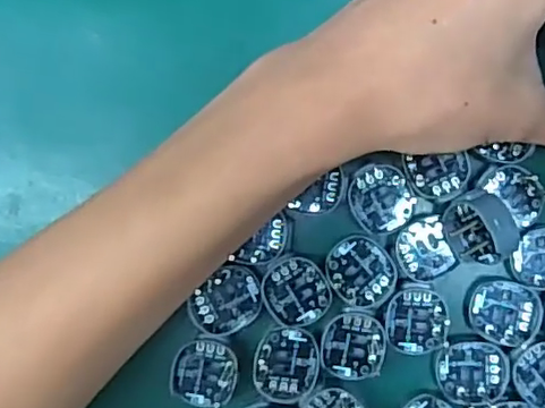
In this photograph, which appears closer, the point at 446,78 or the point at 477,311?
the point at 446,78

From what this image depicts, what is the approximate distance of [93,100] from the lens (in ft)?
0.859

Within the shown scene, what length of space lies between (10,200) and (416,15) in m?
0.174

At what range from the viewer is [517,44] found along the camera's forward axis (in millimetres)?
193

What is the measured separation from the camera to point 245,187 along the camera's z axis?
196 millimetres

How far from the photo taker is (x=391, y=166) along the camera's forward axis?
24.6cm

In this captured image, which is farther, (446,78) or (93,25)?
(93,25)

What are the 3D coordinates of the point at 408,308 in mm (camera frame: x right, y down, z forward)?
(54, 41, 247)

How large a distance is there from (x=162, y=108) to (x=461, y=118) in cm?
12.1

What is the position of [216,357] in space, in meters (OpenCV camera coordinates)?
(-0.020, 0.059, 0.254)

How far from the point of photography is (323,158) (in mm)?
198

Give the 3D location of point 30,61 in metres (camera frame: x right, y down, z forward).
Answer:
(-0.093, -0.056, 0.264)

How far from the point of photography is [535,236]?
243 millimetres

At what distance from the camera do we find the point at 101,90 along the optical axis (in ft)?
0.857

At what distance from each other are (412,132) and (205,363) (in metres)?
0.123

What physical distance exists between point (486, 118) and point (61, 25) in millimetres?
168

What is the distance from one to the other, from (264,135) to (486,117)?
0.242ft

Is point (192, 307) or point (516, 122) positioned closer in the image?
point (516, 122)

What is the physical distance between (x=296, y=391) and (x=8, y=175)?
14.1 centimetres

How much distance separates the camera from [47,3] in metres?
0.260

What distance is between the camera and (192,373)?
0.836ft
